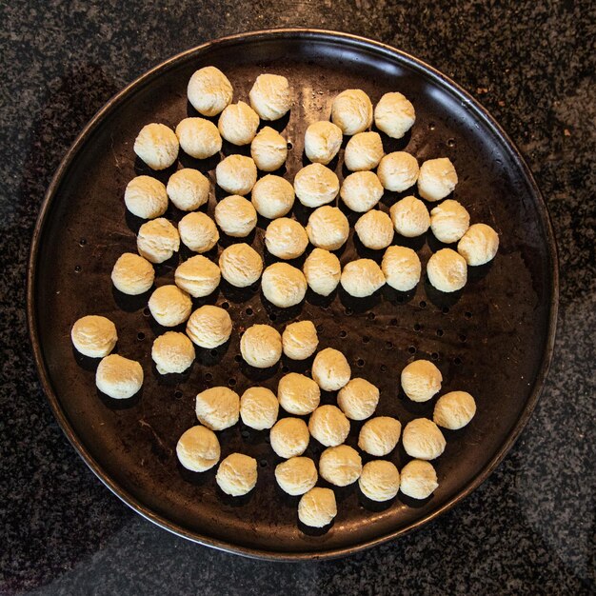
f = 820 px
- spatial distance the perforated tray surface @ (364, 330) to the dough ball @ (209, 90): 17 cm.
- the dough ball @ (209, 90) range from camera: 48 cm.
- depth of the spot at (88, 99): 51 cm.
